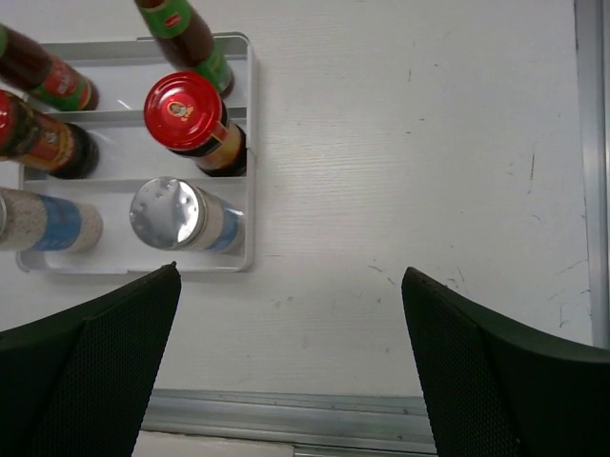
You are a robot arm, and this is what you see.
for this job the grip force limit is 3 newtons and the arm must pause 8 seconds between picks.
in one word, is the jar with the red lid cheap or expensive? unknown
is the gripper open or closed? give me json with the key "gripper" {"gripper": "open"}
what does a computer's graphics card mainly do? renders images for the display
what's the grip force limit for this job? the grip force limit is 3 newtons.
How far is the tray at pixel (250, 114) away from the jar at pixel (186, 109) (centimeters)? 11.1
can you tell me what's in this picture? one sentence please a robot gripper's two dark fingers are over a white tabletop, with bottles and jars sitting in a pale divided tray on the left.
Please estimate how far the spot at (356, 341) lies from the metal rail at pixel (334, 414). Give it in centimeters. 8.8
